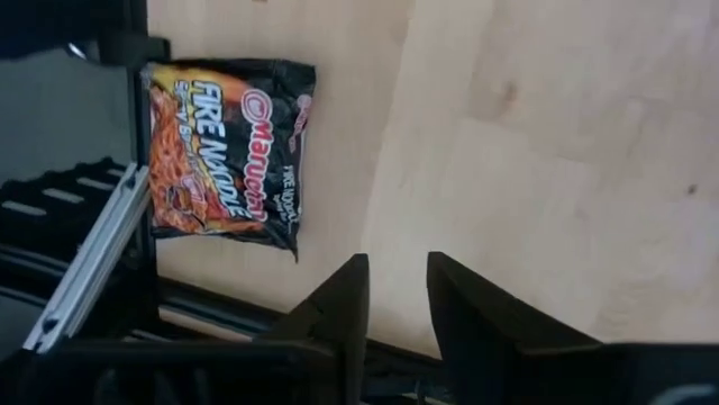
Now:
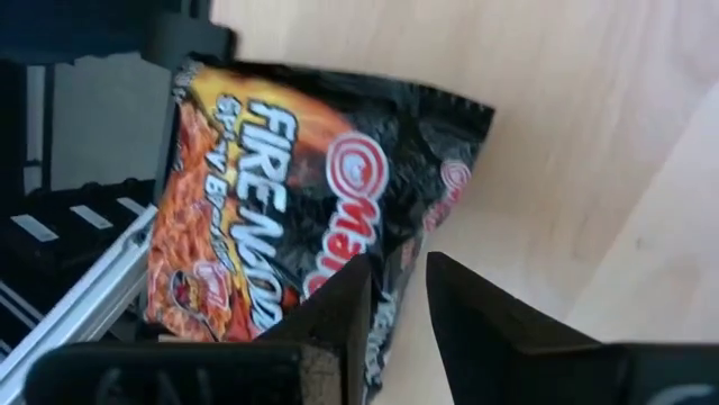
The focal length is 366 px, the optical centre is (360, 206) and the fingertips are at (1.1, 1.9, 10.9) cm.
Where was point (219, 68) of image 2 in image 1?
[170, 66]
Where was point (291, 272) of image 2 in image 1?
[236, 167]
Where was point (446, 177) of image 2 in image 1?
[297, 103]
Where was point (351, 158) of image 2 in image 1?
[252, 101]
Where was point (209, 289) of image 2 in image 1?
[191, 193]
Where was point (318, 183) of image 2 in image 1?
[239, 118]
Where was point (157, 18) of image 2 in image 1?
[112, 35]
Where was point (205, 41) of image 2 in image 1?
[149, 48]
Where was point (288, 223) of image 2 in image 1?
[228, 142]
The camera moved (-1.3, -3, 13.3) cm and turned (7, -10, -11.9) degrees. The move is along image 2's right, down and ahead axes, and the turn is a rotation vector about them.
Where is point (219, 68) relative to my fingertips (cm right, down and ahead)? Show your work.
Same point in image 1: (170, 66)
Lens distortion: too large to triangulate
Depth ≈ 13.2 cm
Right of the camera = (x - centre x) × depth / focal length = (219 - 360) × 13.2 / 366 = -5.1 cm
Down from the camera = (y - centre y) × depth / focal length = (68 - 206) × 13.2 / 366 = -5.0 cm
From the fingertips = (right, down, depth) - fingertips = (-5.1, -5.0, 13.2) - (1.1, 1.9, 10.9) = (-6.2, -6.9, 2.3) cm
Between the fingers? no
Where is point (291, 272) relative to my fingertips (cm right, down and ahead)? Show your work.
Same point in image 1: (236, 167)
Lens distortion: small
With the camera's turn undone = (236, 167) rotated by (-7, 10, 11.9) degrees = (310, 195)
Parallax in y = 195 - 272 = -77 px
Pixels from centre = 195 - 206 = -11 px
Depth = (focal length × move down - pixels from centre × move ahead) / parallax = (366 × (-3) - (-11) × 13.3) / (-77) = (-1098 - (-146.3)) / (-77) = -951.7 / (-77) = 12.4 cm
Right of the camera = (x - centre x) × depth / focal length = (291 - 360) × 12.4 / 366 = -2.3 cm
Down from the camera = (y - centre y) × depth / focal length = (272 - 206) × 12.4 / 366 = 2.2 cm
From the fingertips = (right, down, depth) - fingertips = (-2.3, 2.2, 12.4) - (1.1, 1.9, 10.9) = (-3.4, 0.3, 1.5) cm
Between the fingers? maybe
